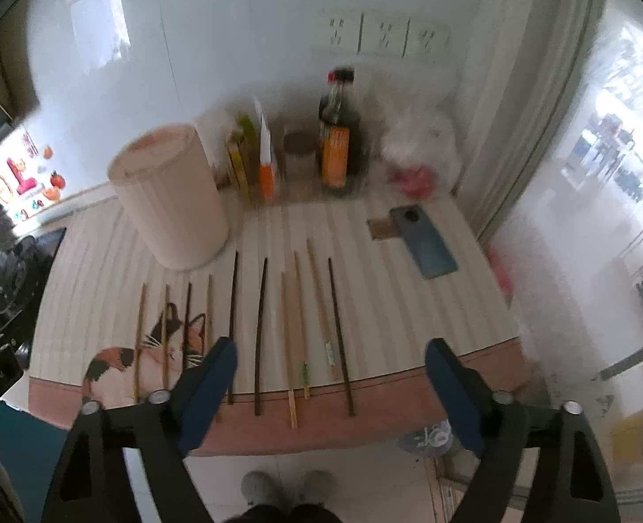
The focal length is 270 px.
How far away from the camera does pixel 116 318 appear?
337 mm

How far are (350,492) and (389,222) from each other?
954mm

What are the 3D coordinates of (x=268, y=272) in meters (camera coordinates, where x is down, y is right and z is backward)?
(0.016, -0.077, -0.392)

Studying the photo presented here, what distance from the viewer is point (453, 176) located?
41.4 cm

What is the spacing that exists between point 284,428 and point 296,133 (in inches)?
17.06

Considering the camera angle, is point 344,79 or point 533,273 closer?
point 344,79

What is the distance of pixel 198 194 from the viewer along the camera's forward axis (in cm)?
33.0

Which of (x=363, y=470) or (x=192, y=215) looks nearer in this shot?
(x=192, y=215)

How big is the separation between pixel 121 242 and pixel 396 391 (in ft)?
1.734

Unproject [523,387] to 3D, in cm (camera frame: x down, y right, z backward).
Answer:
(19.4, 31.1, -30.0)

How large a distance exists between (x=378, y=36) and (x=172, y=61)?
0.353 m

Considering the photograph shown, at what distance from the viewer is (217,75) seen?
36.7cm

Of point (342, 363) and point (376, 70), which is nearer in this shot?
point (342, 363)

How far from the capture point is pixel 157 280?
37.7 centimetres

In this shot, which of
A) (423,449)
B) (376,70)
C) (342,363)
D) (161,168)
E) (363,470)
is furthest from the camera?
(363,470)

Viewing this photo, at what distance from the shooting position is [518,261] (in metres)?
0.456

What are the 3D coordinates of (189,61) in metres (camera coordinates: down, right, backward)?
(-0.340, -0.228, -0.329)

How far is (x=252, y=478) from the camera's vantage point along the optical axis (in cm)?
72.5

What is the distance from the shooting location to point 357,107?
1.303 ft

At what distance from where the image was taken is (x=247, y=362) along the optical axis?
0.320 m

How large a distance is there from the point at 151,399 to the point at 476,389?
10.5cm

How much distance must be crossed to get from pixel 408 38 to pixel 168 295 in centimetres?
58.4

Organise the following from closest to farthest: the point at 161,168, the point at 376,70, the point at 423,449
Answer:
the point at 161,168
the point at 376,70
the point at 423,449
